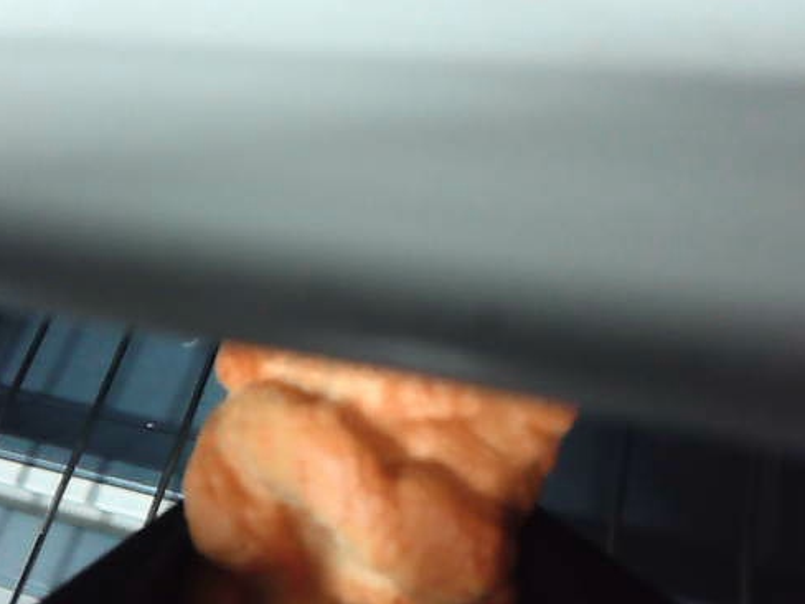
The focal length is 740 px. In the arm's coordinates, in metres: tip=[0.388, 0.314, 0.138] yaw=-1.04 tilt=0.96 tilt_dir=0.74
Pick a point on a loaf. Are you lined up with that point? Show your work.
Loaf: pixel (362, 523)
Going straight down, the gripper lands at: (355, 517)
Error right in the picture ≈ 0.008 m
Error up in the picture ≈ -0.012 m
Picture right, in the arm's axes = (cos(yaw), sin(yaw)) = (cos(-1.04), sin(-1.04)) = (0.506, -0.862)
Picture up, in the arm's axes = (-sin(yaw), cos(yaw)) = (0.862, 0.506)
Move = error right · picture right + error up · picture up = 0.008 · (0.506, -0.862) + (-0.012) · (0.862, 0.506) = (-0.006, -0.013) m
New position = tip + move = (0.388, 0.314) + (-0.006, -0.013) = (0.382, 0.301) m
Distance to move = √((-0.006)² + (-0.013)²) = 0.014 m
Lined up (within 0.02 m)? 0.014 < 0.02, so yes
